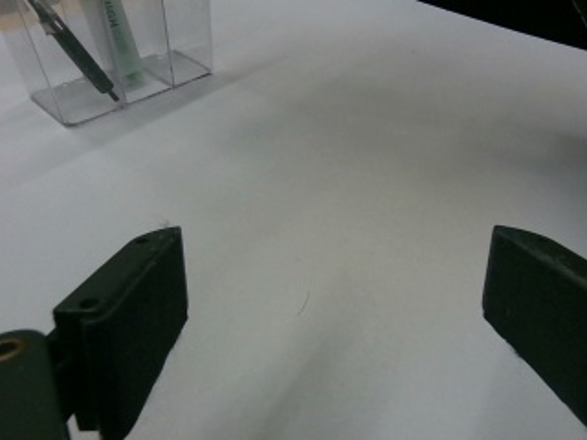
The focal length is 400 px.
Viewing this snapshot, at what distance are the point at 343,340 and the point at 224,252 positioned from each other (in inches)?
2.92

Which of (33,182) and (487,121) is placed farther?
(487,121)

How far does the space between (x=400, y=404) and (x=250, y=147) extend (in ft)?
0.59

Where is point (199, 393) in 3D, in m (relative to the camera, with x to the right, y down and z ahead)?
(-0.036, 0.067, 0.155)

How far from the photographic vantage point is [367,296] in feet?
0.63

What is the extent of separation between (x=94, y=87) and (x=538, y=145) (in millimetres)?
322

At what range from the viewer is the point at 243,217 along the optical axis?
22.3 cm

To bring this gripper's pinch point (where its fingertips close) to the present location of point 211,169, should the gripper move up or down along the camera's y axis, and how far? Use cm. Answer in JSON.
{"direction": "up", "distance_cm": 3.9}

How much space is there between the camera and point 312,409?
0.15 metres

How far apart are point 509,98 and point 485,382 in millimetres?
282

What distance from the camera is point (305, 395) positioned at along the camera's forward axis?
157 millimetres

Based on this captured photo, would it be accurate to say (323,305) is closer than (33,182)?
Yes

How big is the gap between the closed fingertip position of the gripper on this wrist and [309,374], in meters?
0.07

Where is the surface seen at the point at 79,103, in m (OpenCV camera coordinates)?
(-0.139, -0.076, 0.262)

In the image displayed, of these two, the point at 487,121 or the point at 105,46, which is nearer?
the point at 105,46

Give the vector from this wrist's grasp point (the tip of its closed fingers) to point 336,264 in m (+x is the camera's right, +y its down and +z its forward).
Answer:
(0.010, 0.015, 0.091)

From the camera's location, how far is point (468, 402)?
0.16m

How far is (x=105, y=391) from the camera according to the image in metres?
0.07

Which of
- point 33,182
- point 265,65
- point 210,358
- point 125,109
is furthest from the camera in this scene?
point 265,65

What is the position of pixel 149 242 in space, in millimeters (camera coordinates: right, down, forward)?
(-32, 5, 90)

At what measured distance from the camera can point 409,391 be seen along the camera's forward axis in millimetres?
161

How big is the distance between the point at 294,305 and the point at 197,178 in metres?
0.10

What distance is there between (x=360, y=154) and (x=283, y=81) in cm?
11.1

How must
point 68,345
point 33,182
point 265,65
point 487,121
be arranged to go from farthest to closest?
point 265,65 → point 487,121 → point 33,182 → point 68,345

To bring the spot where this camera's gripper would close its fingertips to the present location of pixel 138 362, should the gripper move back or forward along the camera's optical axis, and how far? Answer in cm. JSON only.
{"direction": "back", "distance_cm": 3.9}

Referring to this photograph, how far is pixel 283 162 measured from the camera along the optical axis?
0.853 feet

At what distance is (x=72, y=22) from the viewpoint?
233 mm
